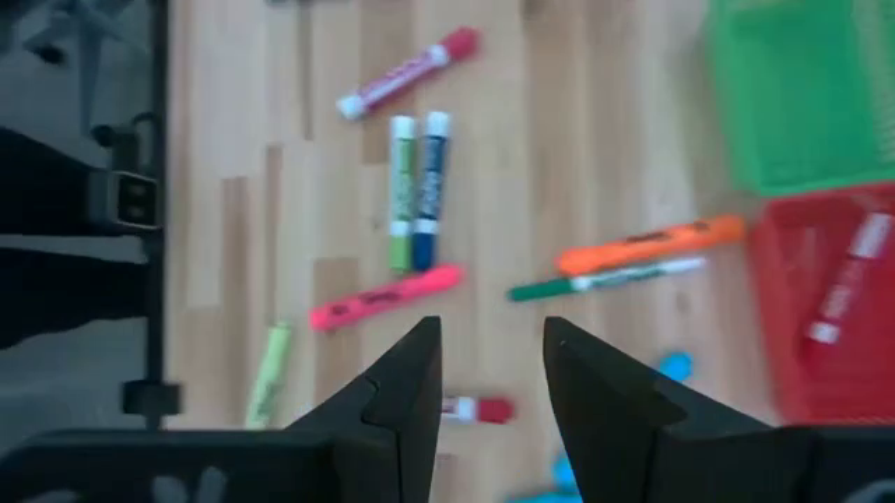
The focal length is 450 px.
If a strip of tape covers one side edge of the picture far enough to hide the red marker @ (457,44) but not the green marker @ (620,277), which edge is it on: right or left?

Left

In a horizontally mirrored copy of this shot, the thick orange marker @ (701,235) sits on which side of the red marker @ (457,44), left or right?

Left

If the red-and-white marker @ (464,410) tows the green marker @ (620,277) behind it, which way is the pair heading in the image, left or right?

Left

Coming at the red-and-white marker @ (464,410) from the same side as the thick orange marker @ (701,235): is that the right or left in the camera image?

Right

